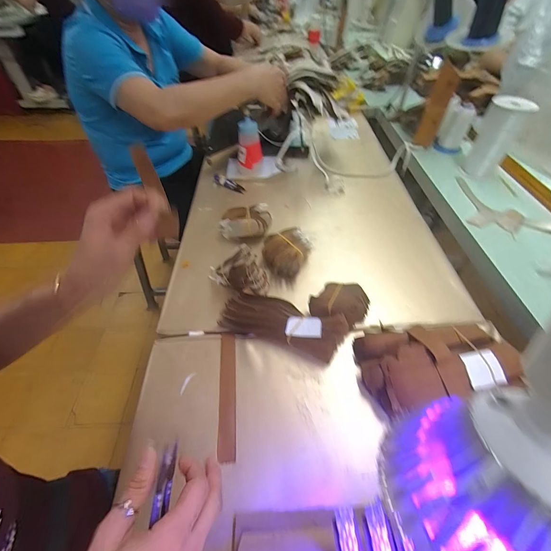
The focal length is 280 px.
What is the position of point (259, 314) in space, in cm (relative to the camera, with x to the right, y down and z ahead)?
(-2.4, 5.8, 42.9)

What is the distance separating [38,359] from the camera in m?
1.13

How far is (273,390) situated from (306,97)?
0.66 meters

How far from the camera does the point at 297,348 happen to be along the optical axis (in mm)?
412

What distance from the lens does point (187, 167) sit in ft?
2.74

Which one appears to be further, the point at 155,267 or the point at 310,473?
the point at 155,267

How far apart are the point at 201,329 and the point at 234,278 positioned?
0.321ft

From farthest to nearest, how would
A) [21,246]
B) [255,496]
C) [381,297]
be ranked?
[21,246], [381,297], [255,496]

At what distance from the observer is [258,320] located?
425mm

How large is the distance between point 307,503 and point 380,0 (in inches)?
96.54

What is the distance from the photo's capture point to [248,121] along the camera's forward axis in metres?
0.64

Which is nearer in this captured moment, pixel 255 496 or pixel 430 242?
pixel 255 496

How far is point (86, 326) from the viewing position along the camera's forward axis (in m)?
1.24

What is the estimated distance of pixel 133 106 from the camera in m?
0.55

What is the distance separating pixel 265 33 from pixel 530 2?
1122mm

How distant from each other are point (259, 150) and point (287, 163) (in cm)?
9.9

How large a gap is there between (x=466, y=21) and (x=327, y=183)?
0.42 metres

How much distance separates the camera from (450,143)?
743 mm

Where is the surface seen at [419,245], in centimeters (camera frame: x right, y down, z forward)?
(27.3, -5.6, 53.8)

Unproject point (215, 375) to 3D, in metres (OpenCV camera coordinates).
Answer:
(-0.083, 0.140, 0.395)

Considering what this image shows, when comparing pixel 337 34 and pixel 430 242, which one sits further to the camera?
pixel 337 34

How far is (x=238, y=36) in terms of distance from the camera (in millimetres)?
1304

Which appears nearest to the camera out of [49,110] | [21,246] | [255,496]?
[255,496]
